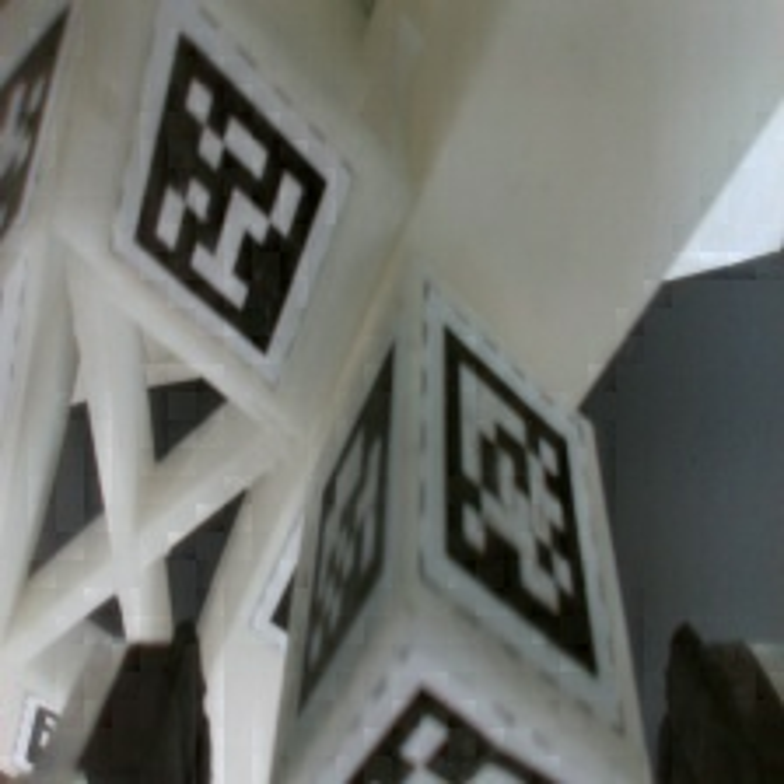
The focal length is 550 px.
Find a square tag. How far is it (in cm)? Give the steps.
Position in the image: (232, 201)
Edges: (132, 173), (337, 214)
Apparent size = √((337 - 132)² + (214 - 173)²) = 209 px
True size ≈ 2.8 cm
Distance from the camera = focal length · true size / apparent size = 550 · 2.8 / 209 = 7.4 cm
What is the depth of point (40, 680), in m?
0.138
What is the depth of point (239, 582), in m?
0.114
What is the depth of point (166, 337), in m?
0.085
